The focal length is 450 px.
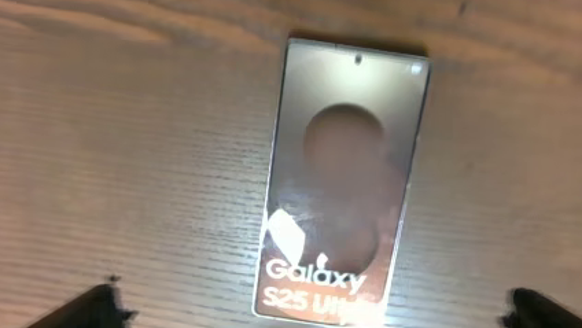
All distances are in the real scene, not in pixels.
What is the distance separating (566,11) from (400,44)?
89 millimetres

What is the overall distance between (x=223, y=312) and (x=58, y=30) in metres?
0.18

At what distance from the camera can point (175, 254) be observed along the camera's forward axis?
0.896 ft

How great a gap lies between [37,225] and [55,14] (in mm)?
122

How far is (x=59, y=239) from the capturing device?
276 millimetres

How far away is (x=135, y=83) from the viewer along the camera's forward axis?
24.9 cm

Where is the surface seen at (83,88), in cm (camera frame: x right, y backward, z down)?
(-11.3, -25.2, -4.1)

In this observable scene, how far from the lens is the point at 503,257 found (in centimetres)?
25.8

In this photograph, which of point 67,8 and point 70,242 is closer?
point 67,8

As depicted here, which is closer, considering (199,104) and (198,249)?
(199,104)

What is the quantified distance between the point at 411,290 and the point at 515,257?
2.57 inches

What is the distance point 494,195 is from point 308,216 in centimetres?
10.8

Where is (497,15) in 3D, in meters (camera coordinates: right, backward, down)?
(0.108, -0.224, -0.078)

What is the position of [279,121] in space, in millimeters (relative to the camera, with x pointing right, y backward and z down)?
(-6, -241, -23)

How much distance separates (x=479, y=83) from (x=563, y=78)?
0.05 metres

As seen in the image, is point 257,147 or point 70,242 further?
point 70,242

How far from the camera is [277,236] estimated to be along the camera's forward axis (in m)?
0.26

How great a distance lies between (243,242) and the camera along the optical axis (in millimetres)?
268

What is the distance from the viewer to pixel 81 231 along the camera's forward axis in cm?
27.4

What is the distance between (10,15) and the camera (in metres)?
0.24

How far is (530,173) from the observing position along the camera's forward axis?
244 mm
